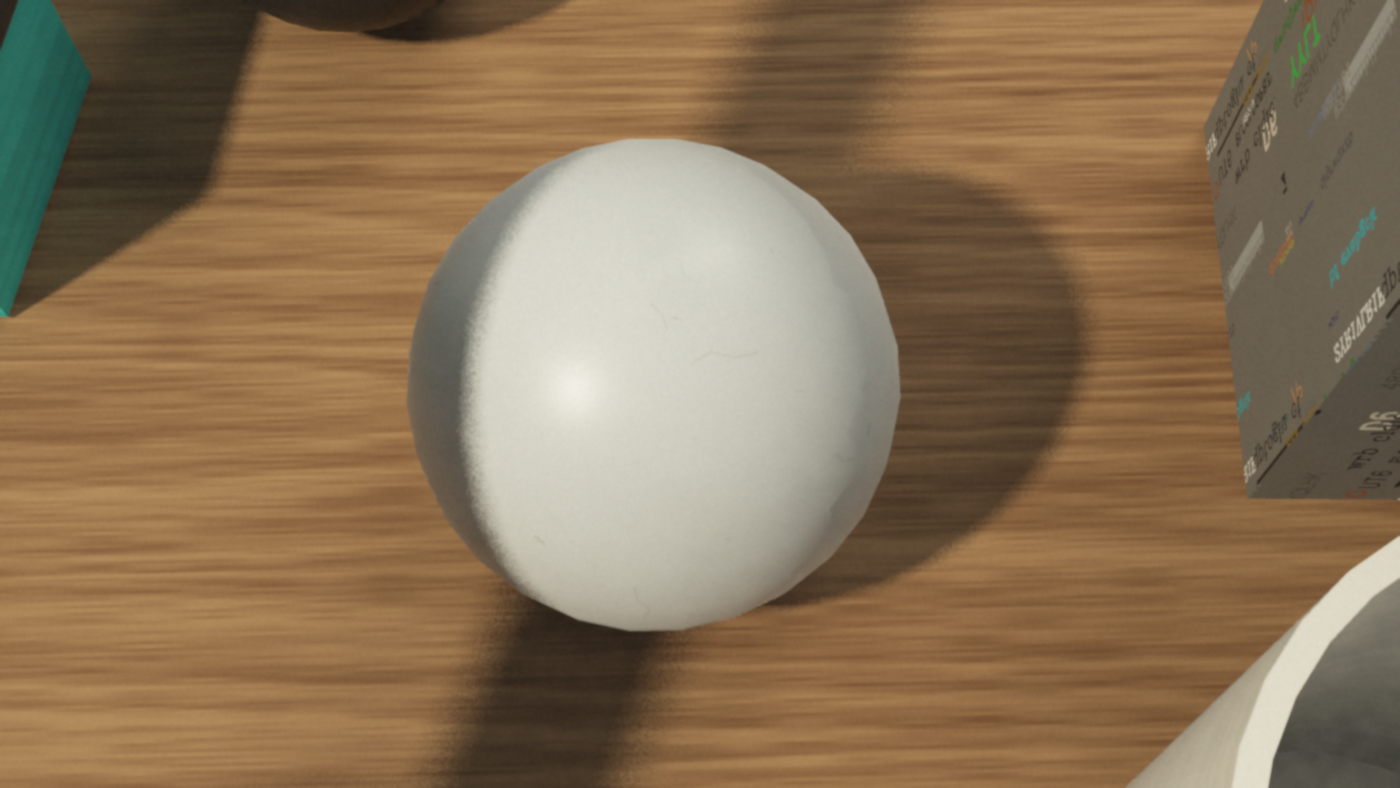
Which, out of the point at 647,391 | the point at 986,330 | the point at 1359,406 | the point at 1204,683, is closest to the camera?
the point at 647,391

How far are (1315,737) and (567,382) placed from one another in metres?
0.117

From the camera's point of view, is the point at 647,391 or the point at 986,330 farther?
the point at 986,330

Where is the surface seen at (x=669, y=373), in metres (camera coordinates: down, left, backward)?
(-0.002, 0.004, -0.220)

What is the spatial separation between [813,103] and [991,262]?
0.041m

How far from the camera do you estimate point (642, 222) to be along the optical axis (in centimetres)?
22.7

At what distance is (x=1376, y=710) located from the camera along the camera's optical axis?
0.240m

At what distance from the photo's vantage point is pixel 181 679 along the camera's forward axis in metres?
0.271

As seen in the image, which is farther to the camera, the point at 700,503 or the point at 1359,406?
the point at 1359,406

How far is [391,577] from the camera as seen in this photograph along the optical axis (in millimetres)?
277

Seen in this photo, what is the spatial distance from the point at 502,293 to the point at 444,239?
76mm

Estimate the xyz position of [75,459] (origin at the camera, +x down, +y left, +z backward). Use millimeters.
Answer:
(10, 96, -285)

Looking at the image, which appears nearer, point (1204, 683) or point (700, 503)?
point (700, 503)

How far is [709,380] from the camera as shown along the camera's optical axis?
0.221 metres

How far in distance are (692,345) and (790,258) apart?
0.019 meters

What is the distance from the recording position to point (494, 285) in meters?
0.229

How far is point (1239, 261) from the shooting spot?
0.941 feet

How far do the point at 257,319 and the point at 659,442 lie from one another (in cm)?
10.0

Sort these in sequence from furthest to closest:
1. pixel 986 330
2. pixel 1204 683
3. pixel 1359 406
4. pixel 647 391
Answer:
1. pixel 986 330
2. pixel 1204 683
3. pixel 1359 406
4. pixel 647 391

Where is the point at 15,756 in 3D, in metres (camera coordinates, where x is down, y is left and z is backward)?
(0.052, 0.098, -0.267)

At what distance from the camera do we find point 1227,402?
289 millimetres

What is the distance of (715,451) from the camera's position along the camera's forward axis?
0.729 feet
